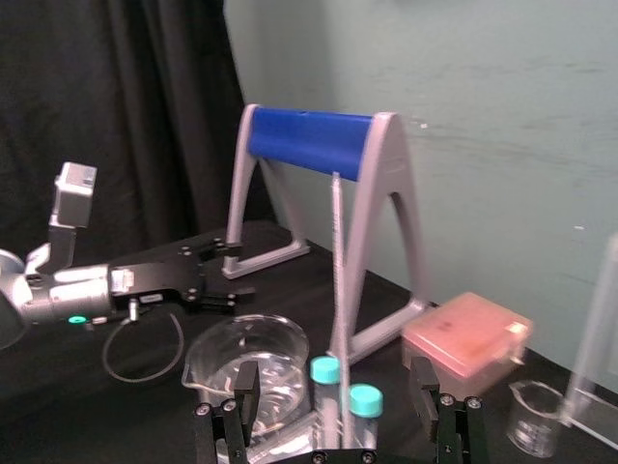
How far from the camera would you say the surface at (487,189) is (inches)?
I'd say 28.0 in.
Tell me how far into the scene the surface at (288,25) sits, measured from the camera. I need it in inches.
I'd estimate 41.8 in.
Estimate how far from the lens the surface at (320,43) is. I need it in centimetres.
The depth is 98.1 cm.
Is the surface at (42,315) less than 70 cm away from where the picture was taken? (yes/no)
yes
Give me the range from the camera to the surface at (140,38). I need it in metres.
0.962 m or so.
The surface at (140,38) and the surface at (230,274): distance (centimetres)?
~72.2 cm
